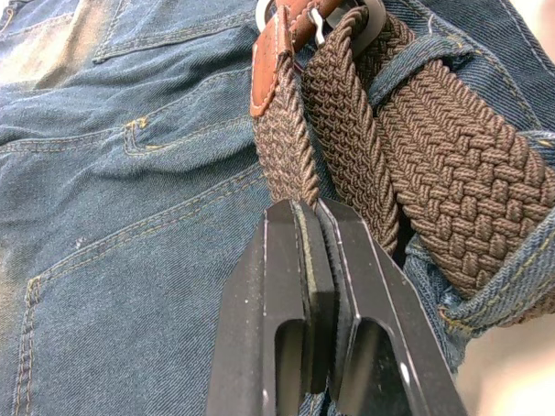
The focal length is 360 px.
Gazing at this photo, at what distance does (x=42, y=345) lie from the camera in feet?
0.654

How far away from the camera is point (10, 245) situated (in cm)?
23.4

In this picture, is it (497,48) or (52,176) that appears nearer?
(497,48)

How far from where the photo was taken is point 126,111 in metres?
0.250

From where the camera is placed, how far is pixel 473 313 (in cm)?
8.4

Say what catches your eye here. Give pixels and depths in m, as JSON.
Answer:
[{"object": "belt", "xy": [418, 142], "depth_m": 0.105}]

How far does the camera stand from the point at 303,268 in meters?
0.066

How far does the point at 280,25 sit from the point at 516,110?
0.288 ft

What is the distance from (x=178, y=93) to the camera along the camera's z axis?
235 mm

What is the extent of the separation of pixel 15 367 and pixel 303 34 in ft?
0.750

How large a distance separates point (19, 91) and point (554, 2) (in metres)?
0.405

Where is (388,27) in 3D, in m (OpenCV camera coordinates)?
(0.040, -0.065, 0.127)

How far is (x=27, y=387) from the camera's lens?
0.631 feet

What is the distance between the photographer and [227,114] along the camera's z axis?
0.205m

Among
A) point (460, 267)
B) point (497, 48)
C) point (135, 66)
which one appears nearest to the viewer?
point (460, 267)

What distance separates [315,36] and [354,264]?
99 mm

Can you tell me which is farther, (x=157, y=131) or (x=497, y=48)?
(x=157, y=131)

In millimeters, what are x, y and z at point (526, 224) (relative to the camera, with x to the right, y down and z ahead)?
(57, 4, 81)
